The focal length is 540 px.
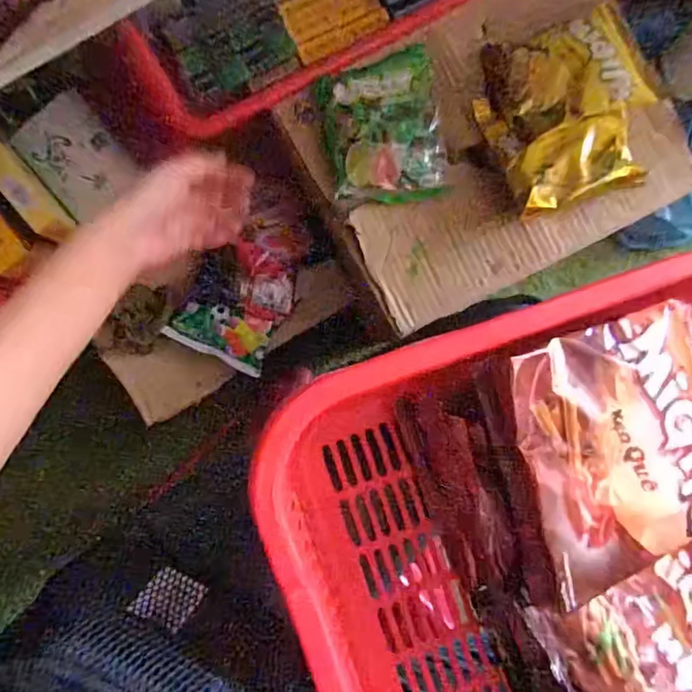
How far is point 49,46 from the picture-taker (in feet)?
1.101

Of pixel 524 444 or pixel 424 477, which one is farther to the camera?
pixel 424 477

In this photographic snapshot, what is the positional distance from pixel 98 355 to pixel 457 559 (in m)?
0.531

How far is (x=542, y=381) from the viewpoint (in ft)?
0.866

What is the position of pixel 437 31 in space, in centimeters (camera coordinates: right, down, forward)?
(10.2, -34.5, 60.2)

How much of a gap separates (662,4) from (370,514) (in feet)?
2.491

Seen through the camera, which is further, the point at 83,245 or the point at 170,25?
the point at 170,25

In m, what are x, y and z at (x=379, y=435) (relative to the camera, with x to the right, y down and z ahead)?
(0.022, 0.060, 0.353)

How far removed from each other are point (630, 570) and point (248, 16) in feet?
2.097

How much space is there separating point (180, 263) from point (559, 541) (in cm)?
56.2

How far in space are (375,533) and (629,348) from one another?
19.0cm

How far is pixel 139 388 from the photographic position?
712 millimetres

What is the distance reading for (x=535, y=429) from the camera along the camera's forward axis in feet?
0.856

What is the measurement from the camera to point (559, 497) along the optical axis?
25.9cm

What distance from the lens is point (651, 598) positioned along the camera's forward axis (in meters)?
0.303

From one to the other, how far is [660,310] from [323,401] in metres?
0.189

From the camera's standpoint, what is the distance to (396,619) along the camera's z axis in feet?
1.142

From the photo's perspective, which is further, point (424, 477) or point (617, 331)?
point (424, 477)

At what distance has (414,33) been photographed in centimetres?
60.2

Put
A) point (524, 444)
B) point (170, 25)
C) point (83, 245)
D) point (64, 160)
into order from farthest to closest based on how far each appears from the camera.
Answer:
1. point (64, 160)
2. point (170, 25)
3. point (83, 245)
4. point (524, 444)

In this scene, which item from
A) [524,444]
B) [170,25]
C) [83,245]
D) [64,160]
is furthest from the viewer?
[64,160]

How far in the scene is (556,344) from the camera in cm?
26.9

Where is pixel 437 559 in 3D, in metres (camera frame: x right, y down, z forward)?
(0.061, 0.142, 0.348)
